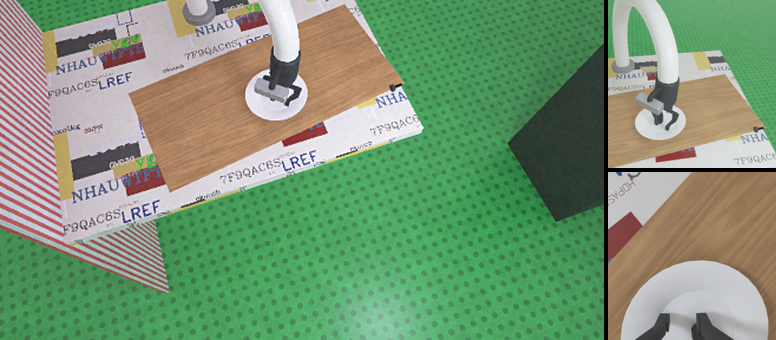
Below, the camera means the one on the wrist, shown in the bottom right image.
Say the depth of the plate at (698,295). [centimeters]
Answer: roughly 16.1 cm
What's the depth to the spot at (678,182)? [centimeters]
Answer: roughly 15.3 cm
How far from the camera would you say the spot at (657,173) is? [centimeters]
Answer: roughly 14.8 cm
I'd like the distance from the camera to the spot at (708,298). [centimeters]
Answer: roughly 16.3 cm
